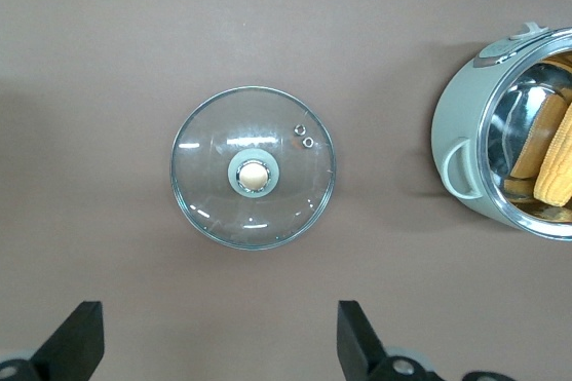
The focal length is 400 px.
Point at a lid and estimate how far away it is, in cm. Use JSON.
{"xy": [253, 167], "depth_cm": 52.9}
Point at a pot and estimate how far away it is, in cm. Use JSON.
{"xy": [459, 129], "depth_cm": 47.7}
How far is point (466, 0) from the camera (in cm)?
54.3
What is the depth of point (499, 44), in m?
0.497
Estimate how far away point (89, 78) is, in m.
0.562
